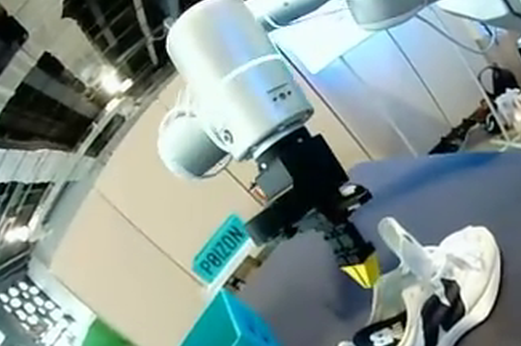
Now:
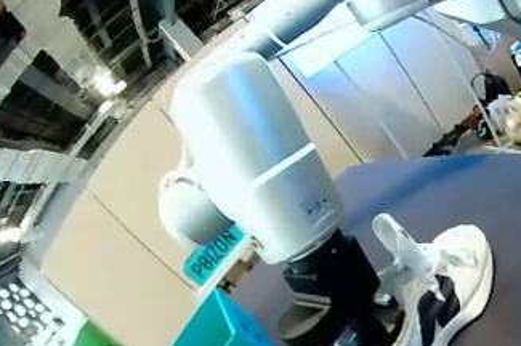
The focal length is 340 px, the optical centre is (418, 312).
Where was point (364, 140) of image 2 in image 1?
[374, 137]
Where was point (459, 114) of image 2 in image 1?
[467, 109]
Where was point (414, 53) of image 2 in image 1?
[422, 50]
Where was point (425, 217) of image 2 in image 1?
[432, 218]
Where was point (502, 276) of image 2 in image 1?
[509, 278]
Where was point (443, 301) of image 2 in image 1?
[448, 306]
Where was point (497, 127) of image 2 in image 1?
[505, 121]
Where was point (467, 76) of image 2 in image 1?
[474, 70]
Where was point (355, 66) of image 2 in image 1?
[361, 63]
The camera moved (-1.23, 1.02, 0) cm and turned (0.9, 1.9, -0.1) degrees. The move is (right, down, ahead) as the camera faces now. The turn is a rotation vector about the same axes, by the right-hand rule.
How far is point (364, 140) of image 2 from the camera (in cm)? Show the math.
In image 1: (374, 137)
Lens distortion: too large to triangulate
Depth ≈ 228.6 cm
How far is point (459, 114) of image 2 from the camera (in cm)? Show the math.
In image 1: (467, 109)
Lens distortion: too large to triangulate
Depth ≈ 268.3 cm
